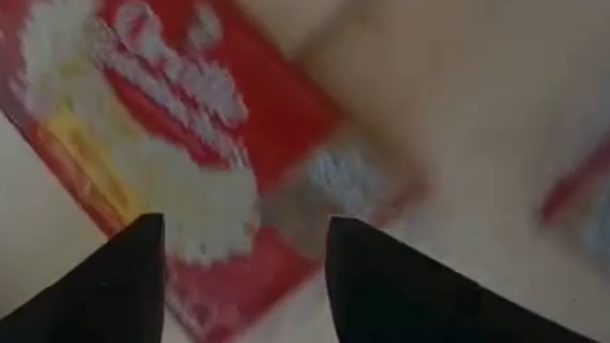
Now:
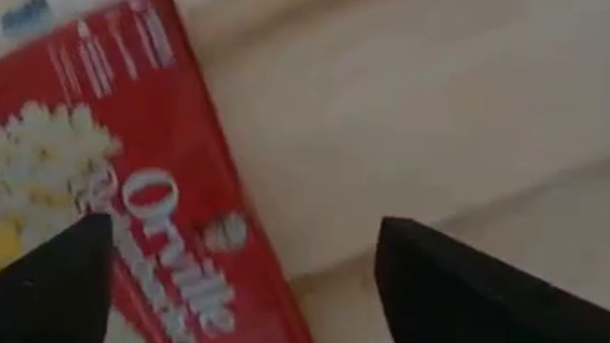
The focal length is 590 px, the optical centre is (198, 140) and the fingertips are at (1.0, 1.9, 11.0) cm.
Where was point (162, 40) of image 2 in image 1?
out of view
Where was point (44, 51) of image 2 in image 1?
out of view
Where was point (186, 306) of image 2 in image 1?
[205, 109]
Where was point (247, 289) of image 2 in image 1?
[244, 73]
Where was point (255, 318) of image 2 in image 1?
[257, 94]
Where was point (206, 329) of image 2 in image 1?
[228, 124]
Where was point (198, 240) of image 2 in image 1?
[187, 44]
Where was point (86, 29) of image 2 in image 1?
out of view
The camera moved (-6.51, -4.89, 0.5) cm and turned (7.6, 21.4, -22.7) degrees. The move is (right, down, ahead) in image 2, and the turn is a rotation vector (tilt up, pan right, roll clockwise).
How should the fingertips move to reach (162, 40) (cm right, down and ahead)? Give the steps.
In image 1: out of view, so can't triangulate
Depth ≈ 18.0 cm
Right of the camera = (x − centre x) × depth / focal length = (162 − 198) × 18.0 / 590 = -1.1 cm
Down from the camera = (y − centre y) × depth / focal length = (40 − 140) × 18.0 / 590 = -3.1 cm
Offset = (right, down, depth) − fingertips = (-1.1, -3.1, 18.0) − (1.0, 1.9, 11.0) = (-2.1, -5.0, 7.0) cm
Is that point where the fingertips would close? no
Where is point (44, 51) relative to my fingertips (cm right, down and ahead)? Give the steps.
In image 1: out of view, so can't triangulate
Depth ≈ 18.7 cm
Right of the camera = (x − centre x) × depth / focal length = (44 − 198) × 18.7 / 590 = -4.9 cm
Down from the camera = (y − centre y) × depth / focal length = (51 − 140) × 18.7 / 590 = -2.8 cm
Offset = (right, down, depth) − fingertips = (-4.9, -2.8, 18.7) − (1.0, 1.9, 11.0) = (-5.9, -4.7, 7.7) cm
Is that point where the fingertips would close? no
